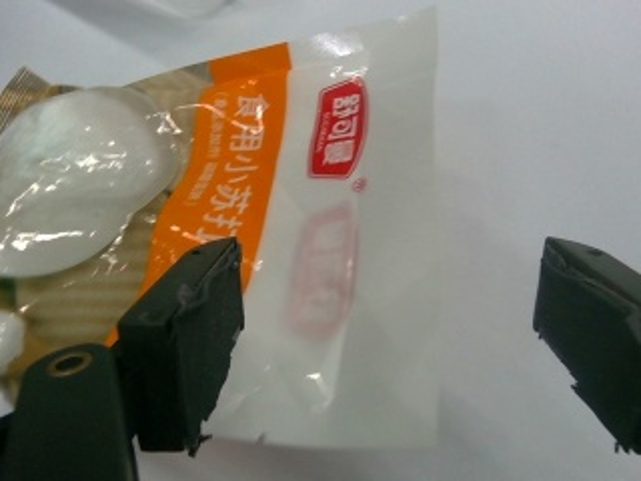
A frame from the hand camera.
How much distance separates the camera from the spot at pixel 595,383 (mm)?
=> ~74 millimeters
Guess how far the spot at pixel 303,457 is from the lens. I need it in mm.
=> ~150 millimeters
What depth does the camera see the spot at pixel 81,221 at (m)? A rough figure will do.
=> ~0.16 meters
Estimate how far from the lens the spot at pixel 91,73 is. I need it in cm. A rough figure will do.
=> ~25 centimeters
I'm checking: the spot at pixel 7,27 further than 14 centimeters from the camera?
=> Yes
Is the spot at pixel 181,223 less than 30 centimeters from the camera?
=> Yes
